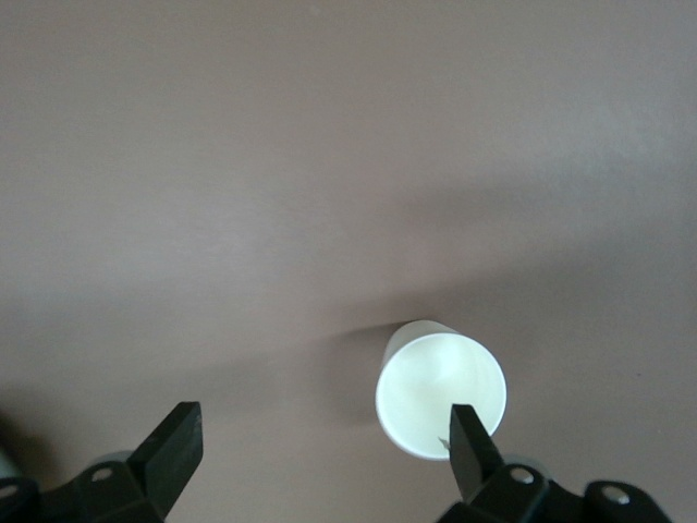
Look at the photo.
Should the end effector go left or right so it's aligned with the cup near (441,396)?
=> right
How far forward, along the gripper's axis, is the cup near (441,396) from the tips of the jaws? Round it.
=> 15 centimetres
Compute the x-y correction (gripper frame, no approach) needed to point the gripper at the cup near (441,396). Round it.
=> right: 8 centimetres, down: 5 centimetres
